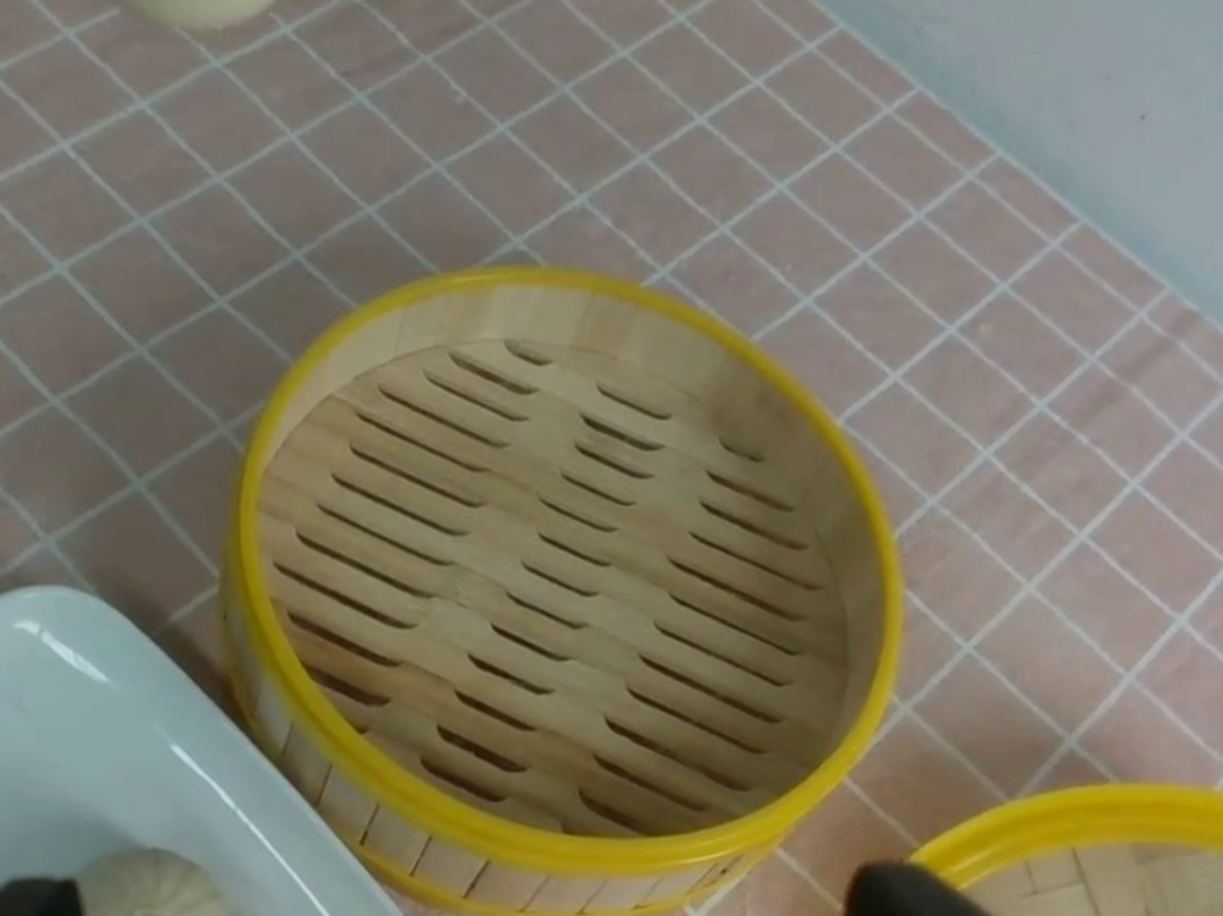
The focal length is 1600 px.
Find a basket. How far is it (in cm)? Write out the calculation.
Pixel: (561, 585)
Edge pixels: (310, 352), (788, 829)
Span in pixels = √((788 − 310)² + (829 − 352)²) = 675 px
Real span ≈ 22.4 cm
Distance = focal length × real span ÷ span in pixels = 1600 × 22.4 ÷ 675 = 53.1 cm
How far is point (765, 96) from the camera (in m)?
0.75
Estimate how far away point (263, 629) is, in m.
0.49
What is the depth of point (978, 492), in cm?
64.3
